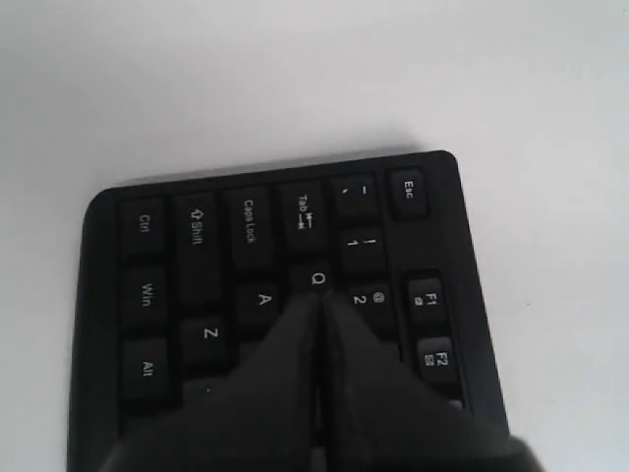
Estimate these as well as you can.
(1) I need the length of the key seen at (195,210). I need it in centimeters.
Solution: Roughly 3.9 cm.
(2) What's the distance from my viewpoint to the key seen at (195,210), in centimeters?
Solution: Roughly 17.4 cm.
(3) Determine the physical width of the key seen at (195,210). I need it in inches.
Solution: Roughly 0.6 in.
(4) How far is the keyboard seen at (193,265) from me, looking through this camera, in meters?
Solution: Roughly 0.169 m.
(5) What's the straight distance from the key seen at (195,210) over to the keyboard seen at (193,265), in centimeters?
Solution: Roughly 2.0 cm.
